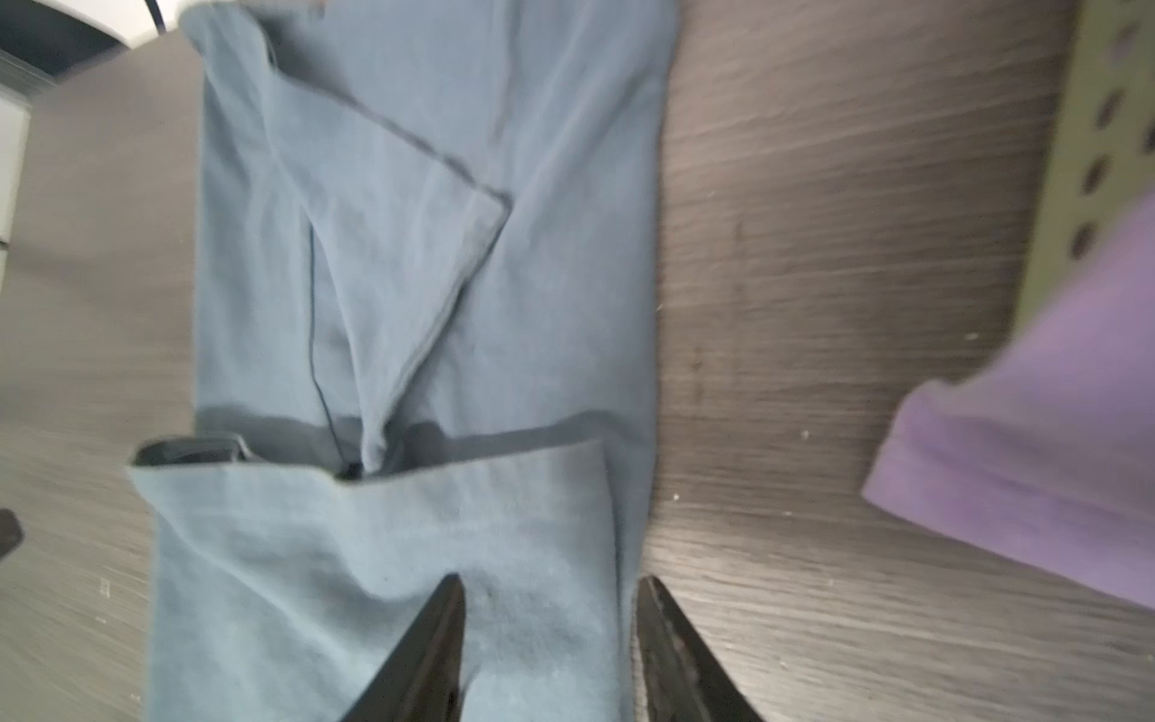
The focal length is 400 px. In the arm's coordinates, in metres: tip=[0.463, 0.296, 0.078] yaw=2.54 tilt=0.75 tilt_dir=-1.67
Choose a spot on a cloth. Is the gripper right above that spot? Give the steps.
Cloth: pixel (427, 194)
Where the gripper would land: (611, 545)
Gap right in the picture ≈ -0.081 m
Gap up in the picture ≈ 0.138 m
Picture right, in the arm's axes = (cos(yaw), sin(yaw)) = (cos(2.54), sin(2.54)) = (-0.824, 0.566)
Picture up, in the arm's axes = (-sin(yaw), cos(yaw)) = (-0.566, -0.824)
Move = gap right · picture right + gap up · picture up = -0.081 · (-0.824, 0.566) + 0.138 · (-0.566, -0.824) = (-0.011, -0.160) m
New position = tip + move = (0.463, 0.296) + (-0.011, -0.160) = (0.452, 0.136) m
Length of the move = √((-0.011)² + (-0.160)²) = 0.160 m
Lined up (within 0.02 m)? 0.160 ≥ 0.02, so no
